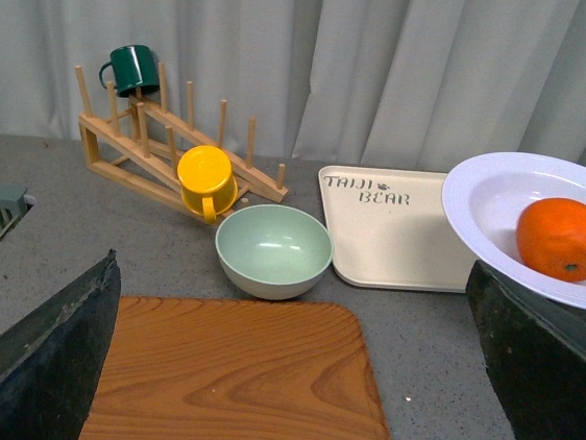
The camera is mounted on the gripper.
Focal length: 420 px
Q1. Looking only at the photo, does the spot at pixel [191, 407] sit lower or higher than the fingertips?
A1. lower

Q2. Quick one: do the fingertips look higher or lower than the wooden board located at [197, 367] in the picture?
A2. higher

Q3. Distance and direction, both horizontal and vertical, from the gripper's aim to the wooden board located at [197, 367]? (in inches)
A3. 2.4 inches left, 10.6 inches down

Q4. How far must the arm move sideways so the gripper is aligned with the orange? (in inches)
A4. 11.4 inches right

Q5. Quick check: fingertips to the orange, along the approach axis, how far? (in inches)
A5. 10.4 inches

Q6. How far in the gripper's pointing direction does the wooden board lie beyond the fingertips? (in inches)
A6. 7.1 inches

